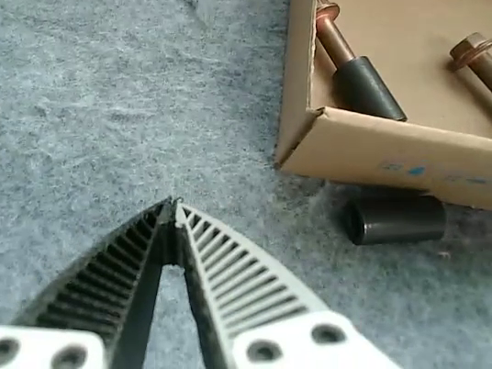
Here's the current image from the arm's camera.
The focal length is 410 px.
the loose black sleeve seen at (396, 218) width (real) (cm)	1.9
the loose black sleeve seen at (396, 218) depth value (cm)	16.1
